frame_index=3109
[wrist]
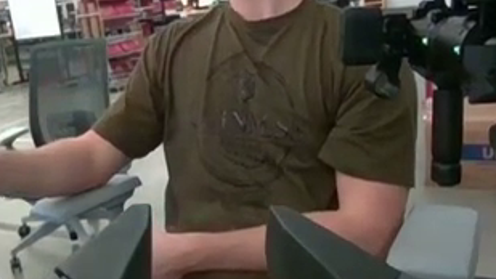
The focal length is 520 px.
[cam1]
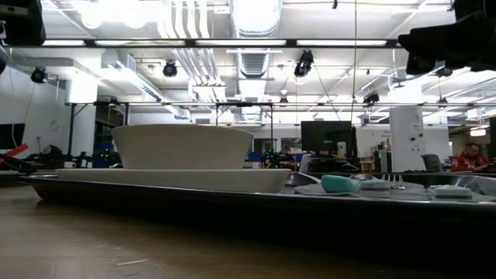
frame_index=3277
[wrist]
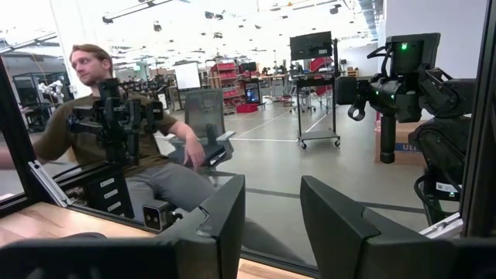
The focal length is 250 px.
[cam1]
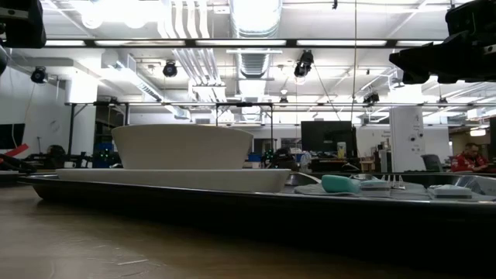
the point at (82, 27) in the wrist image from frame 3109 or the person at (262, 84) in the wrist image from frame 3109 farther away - The point at (82, 27) in the wrist image from frame 3109.
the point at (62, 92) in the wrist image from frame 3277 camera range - 384.8 centimetres.
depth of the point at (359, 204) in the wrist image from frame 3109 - 61.2 centimetres.
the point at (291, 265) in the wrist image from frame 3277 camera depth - 32.1 centimetres.
